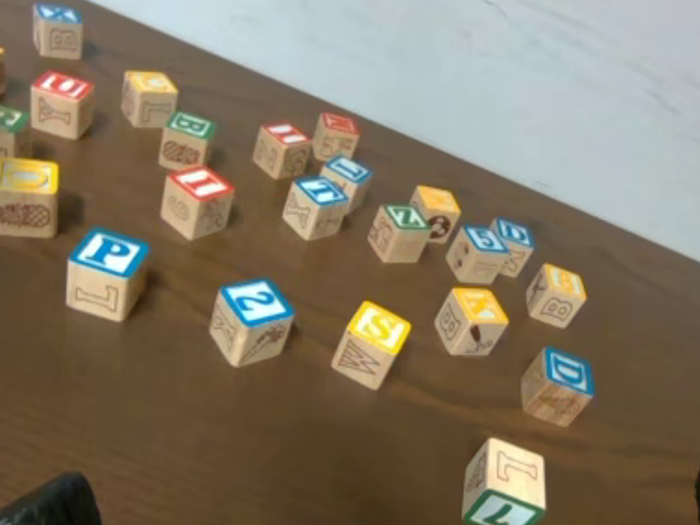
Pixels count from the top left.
Q1. From the camera's view, the space between the yellow-faced cube at (377, 331) and the pale-sided cube at (253, 309) lies on which side of the pale-sided cube at (253, 309), right or left?
A1. Right

Q2. When swapping the pale-sided cube at (253, 309) and the yellow-faced cube at (377, 331), which object travels toward the right of the frame: the yellow-faced cube at (377, 331) or the pale-sided cube at (253, 309)?
A2. The pale-sided cube

